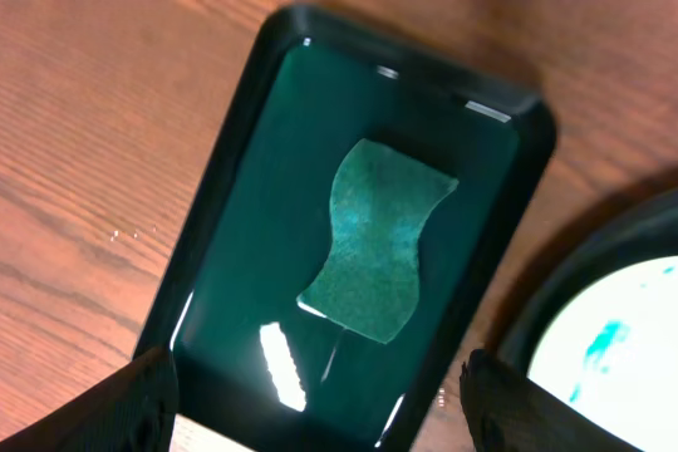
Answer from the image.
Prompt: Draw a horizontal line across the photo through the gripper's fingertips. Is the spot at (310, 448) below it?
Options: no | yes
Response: yes

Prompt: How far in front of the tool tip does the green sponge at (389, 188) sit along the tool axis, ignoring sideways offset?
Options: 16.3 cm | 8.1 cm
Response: 16.3 cm

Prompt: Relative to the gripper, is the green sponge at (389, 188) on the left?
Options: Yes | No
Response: No

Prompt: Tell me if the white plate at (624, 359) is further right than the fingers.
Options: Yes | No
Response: Yes

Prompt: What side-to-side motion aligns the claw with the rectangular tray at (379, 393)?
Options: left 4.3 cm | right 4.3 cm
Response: right 4.3 cm

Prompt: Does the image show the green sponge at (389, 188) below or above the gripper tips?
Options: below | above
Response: above

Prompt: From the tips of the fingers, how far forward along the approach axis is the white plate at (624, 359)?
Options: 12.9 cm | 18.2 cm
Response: 12.9 cm

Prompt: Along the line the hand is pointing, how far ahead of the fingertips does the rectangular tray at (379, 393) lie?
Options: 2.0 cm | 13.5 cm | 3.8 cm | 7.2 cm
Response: 13.5 cm

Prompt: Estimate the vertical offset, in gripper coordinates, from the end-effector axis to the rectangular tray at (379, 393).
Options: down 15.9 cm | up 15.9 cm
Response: down 15.9 cm

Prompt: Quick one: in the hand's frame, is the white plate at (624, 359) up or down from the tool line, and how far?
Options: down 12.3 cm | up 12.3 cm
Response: down 12.3 cm

